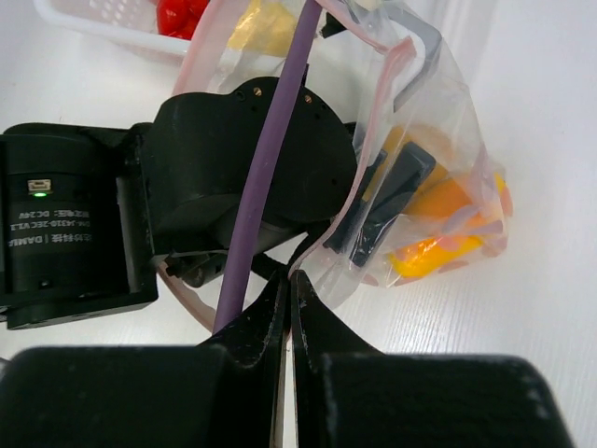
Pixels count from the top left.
1. What distance is point 589,291 from the camera at?
The camera is 12.8 inches from point 589,291.
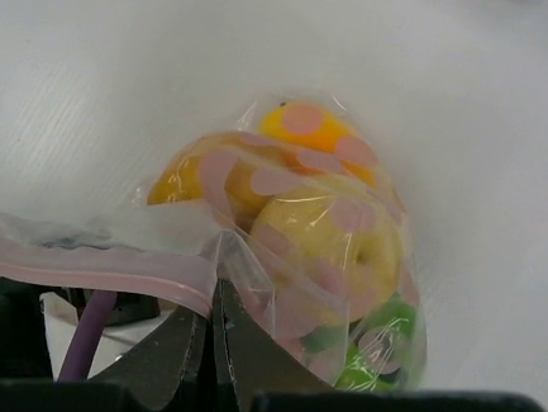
2. What distance is point 315,27 from the camera at?
The camera is 14.1 inches from point 315,27.
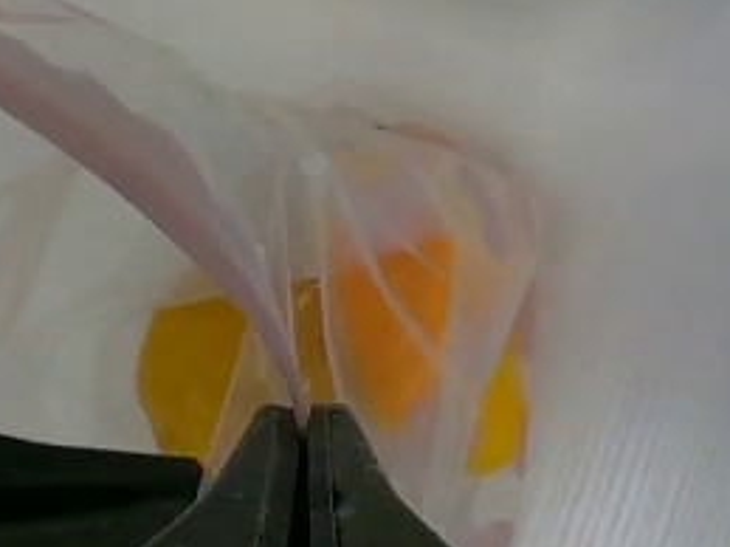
3. What distance is point 624,198 from the camera at?
The camera is 16.0 inches from point 624,198.
